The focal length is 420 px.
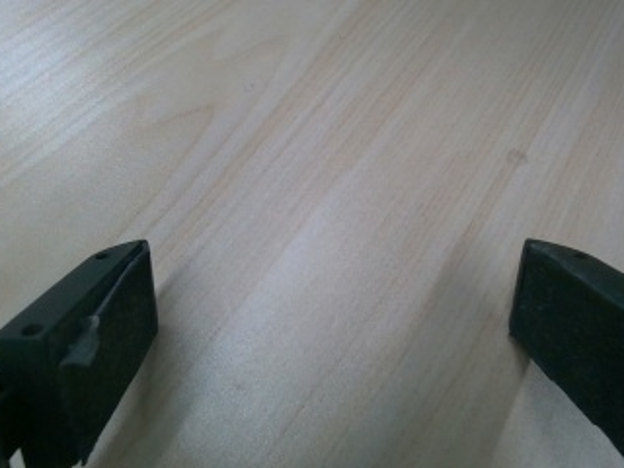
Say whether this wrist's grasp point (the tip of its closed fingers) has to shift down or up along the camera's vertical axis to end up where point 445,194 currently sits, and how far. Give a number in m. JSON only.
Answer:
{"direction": "up", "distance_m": 0.019}

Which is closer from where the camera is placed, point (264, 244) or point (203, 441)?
point (203, 441)

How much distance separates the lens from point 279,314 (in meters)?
0.104

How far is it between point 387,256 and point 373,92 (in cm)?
5.9

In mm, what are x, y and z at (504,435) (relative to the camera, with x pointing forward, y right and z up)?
(93, 42, -44)

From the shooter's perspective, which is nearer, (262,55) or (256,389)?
(256,389)

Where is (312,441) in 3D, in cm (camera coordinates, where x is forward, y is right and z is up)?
(9.1, 0.0, -4.5)

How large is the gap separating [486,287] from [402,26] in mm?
102

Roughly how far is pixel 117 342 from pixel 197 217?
0.166 feet

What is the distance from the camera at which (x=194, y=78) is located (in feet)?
0.460

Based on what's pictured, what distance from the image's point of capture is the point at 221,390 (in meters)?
0.095

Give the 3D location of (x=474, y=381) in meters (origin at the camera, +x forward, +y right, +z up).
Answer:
(0.099, 0.037, -0.034)

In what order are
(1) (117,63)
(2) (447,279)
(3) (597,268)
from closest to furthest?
1. (3) (597,268)
2. (2) (447,279)
3. (1) (117,63)

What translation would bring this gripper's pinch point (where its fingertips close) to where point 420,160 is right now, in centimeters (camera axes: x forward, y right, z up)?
(1.4, 2.8, 2.9)

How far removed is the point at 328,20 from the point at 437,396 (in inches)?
5.20

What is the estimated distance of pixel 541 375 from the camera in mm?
100

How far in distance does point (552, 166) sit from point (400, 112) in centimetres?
4.8

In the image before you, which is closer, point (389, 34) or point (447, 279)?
point (447, 279)

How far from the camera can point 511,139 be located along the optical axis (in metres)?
0.133

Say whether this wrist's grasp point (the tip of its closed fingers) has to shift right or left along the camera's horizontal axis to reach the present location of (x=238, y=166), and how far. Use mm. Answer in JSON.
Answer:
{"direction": "left", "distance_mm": 26}

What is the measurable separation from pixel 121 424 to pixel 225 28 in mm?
133

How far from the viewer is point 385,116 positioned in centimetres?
13.5

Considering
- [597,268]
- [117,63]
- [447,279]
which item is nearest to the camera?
[597,268]

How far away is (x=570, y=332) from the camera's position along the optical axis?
0.075m

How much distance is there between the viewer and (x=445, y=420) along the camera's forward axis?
9.4 cm

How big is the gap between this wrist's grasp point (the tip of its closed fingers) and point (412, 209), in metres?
0.028

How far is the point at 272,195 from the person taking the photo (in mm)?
120
